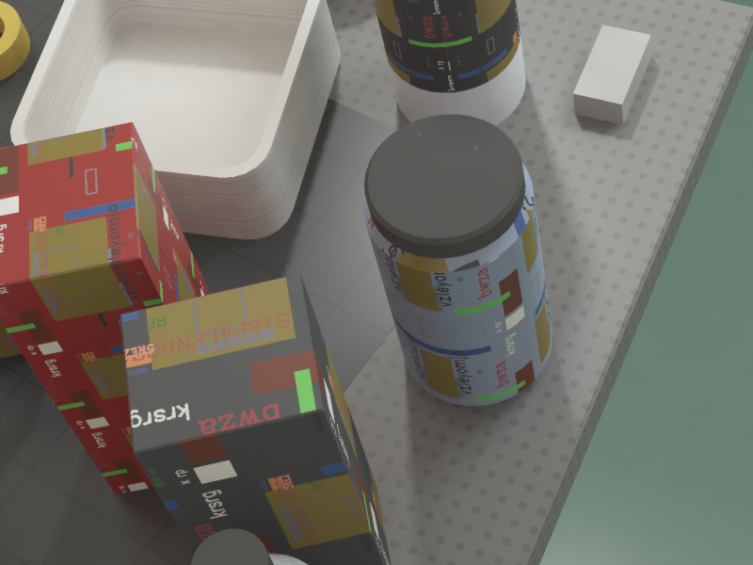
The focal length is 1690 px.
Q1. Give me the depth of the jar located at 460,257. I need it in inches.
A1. I'd say 29.6 in.

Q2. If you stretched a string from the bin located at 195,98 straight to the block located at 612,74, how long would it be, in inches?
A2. I get 9.7 in.

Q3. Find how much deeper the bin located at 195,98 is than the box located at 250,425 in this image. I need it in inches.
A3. It's 13.9 in farther away.

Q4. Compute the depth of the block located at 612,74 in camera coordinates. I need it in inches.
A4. 37.1 in or so.

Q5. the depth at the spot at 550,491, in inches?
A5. Depth: 32.8 in.

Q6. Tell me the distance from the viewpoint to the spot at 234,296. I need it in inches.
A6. About 26.9 in.

